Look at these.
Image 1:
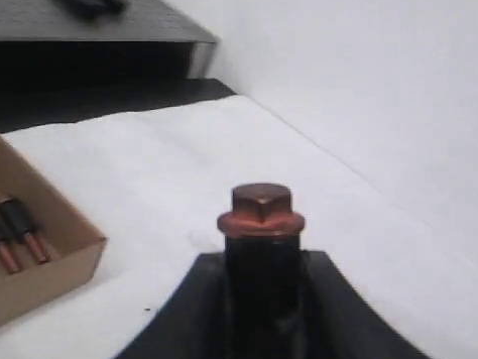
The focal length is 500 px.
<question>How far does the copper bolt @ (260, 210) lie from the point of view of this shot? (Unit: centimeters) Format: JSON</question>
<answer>{"estimate_cm": 10.8}</answer>
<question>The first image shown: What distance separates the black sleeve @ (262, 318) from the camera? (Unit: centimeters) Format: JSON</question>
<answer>{"estimate_cm": 10.8}</answer>
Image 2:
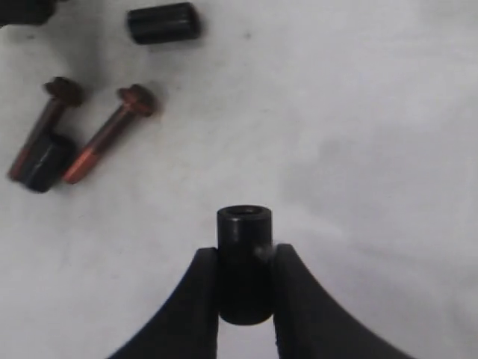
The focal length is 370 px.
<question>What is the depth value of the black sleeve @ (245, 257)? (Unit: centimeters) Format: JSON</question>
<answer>{"estimate_cm": 10.6}</answer>
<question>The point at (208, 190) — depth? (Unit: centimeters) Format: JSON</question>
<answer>{"estimate_cm": 19.2}</answer>
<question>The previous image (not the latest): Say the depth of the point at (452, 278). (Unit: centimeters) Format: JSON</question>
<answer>{"estimate_cm": 65.5}</answer>
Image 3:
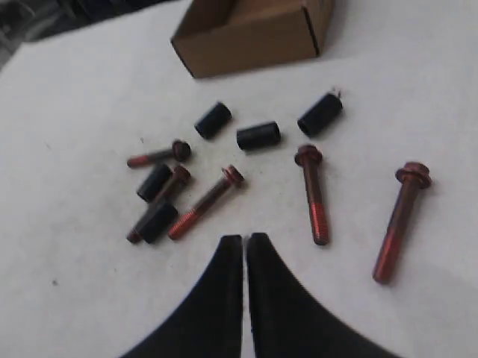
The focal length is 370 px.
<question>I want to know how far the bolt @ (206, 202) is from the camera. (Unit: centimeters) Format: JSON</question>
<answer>{"estimate_cm": 27.8}</answer>
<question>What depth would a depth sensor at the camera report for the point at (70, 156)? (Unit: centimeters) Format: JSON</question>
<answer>{"estimate_cm": 42.1}</answer>
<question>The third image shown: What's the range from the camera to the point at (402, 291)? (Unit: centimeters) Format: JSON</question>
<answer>{"estimate_cm": 19.4}</answer>
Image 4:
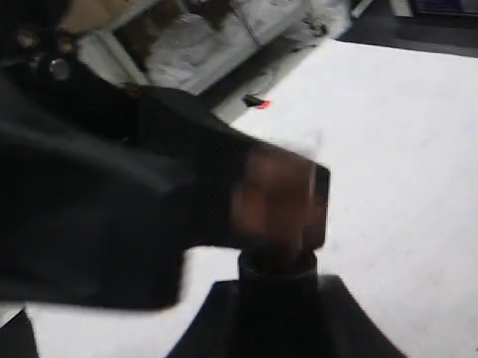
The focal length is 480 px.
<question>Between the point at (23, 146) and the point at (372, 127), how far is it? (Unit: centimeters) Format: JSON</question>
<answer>{"estimate_cm": 49.8}</answer>
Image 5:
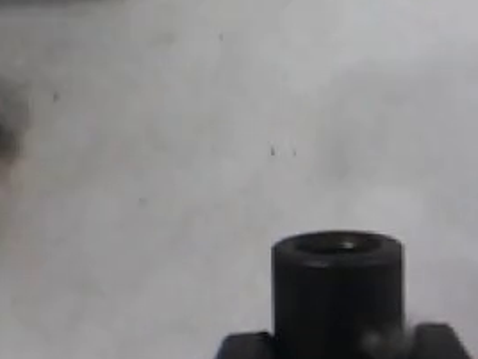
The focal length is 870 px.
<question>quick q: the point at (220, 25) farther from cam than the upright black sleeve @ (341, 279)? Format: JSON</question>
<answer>{"estimate": true}</answer>
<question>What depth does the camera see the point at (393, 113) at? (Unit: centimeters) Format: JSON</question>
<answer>{"estimate_cm": 17.5}</answer>
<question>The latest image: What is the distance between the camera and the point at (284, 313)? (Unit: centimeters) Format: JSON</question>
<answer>{"estimate_cm": 11.2}</answer>
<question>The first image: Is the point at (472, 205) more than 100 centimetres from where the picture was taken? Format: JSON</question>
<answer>{"estimate": false}</answer>
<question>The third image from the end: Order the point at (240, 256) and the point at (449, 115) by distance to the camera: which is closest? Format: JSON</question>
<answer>{"estimate": "point at (240, 256)"}</answer>
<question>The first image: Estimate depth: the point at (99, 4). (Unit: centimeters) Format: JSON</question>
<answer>{"estimate_cm": 68.3}</answer>
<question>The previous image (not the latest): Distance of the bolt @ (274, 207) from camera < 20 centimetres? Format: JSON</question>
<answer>{"estimate": true}</answer>
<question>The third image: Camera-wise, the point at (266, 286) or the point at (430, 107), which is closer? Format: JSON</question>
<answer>{"estimate": "point at (266, 286)"}</answer>
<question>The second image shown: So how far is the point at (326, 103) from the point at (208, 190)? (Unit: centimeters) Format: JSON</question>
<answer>{"estimate_cm": 7.4}</answer>
